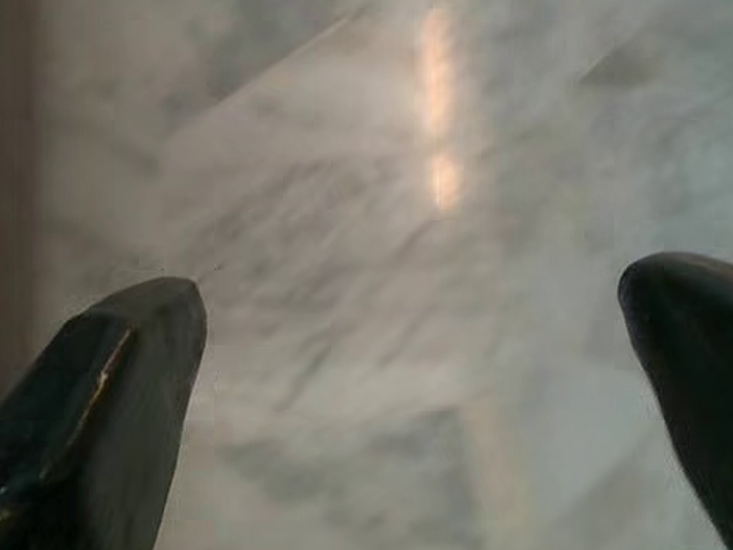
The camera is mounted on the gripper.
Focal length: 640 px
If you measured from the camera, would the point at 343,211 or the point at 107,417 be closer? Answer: The point at 107,417
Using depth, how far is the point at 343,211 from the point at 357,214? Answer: ~1.8 centimeters
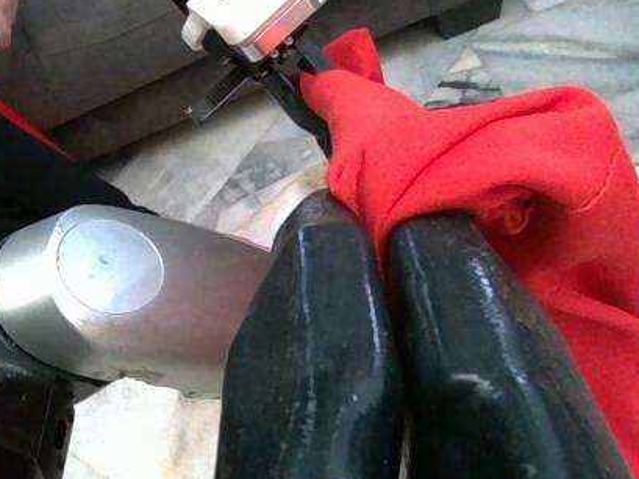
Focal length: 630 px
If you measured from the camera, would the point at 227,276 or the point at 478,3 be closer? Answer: The point at 227,276
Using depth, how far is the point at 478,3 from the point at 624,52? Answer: ~26.9 centimeters
